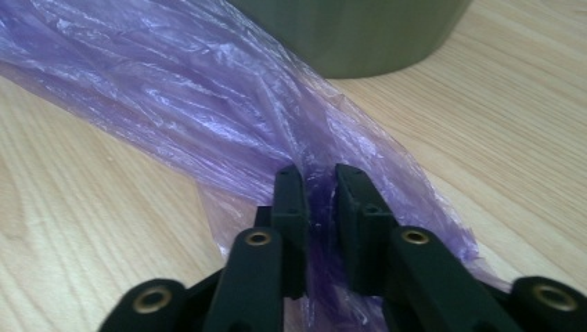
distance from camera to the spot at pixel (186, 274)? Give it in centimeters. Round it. 10cm from the camera.
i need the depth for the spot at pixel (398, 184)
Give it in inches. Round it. It's about 4in away.
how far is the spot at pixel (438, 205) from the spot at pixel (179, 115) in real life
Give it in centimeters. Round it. They're about 10cm apart.
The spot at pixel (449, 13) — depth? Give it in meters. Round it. The camera is 0.14m from the spot at pixel (449, 13).
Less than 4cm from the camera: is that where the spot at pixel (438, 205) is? No.
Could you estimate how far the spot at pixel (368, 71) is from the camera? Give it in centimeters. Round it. I'd say 15cm.
